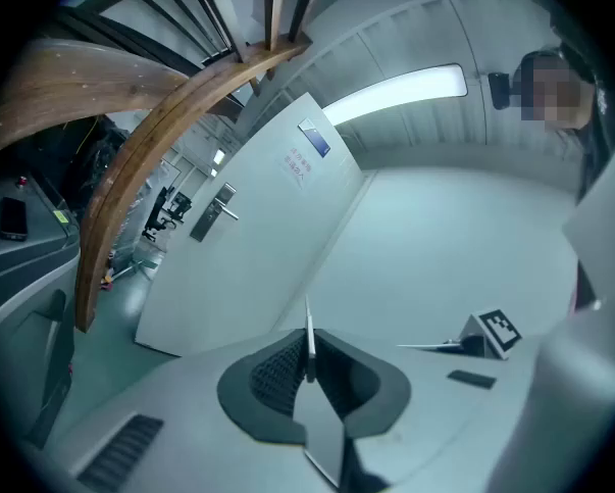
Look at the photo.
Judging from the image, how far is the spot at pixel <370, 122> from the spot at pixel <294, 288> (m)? 1.767 meters.
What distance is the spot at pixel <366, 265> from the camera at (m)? 0.954 meters.
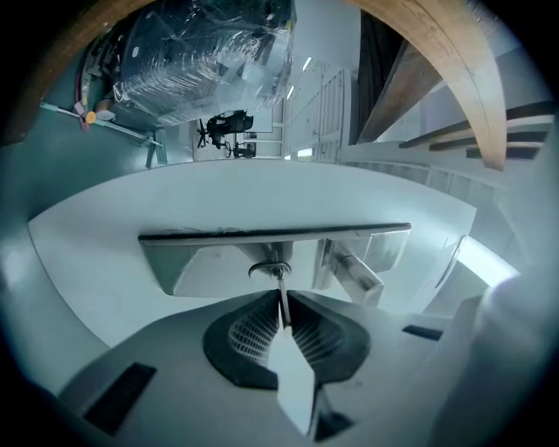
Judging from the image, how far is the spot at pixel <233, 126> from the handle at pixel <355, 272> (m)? 3.089 meters.
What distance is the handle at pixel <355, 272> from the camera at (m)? 0.113 meters.
